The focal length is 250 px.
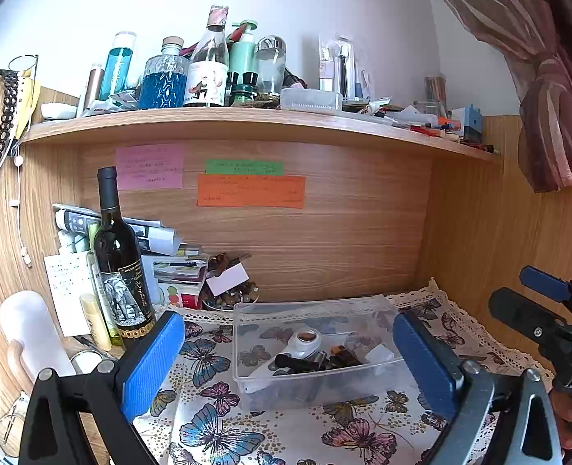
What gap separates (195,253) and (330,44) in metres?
0.470

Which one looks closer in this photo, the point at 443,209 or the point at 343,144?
the point at 343,144

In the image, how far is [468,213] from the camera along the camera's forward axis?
16.35 inches

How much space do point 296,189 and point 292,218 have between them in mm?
60

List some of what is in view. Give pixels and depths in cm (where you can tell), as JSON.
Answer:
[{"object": "butterfly-print cloth", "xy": [273, 440], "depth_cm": 21.3}, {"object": "white cylinder", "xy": [31, 337]}, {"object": "gathered reddish curtain", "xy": [556, 112]}, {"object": "white oval gadget", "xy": [305, 342], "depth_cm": 34.7}]

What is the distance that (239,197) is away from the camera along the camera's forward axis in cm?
47.5

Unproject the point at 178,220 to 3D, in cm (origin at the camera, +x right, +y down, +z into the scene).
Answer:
(-21.1, -2.5, 46.3)

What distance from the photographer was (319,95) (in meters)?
0.227

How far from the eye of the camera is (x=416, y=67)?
470 millimetres

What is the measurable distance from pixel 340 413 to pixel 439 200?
1.608 feet

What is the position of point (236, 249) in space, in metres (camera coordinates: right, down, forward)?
(-0.100, 0.034, 0.501)

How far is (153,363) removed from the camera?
7.5 cm

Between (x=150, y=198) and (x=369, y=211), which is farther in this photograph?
(x=369, y=211)

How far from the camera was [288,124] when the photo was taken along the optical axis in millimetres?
255

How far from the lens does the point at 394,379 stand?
0.276 m

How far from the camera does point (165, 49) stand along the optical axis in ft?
0.772

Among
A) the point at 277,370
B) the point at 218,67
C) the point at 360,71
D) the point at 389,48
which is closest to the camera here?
the point at 218,67

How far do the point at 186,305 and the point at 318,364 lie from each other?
0.773 ft
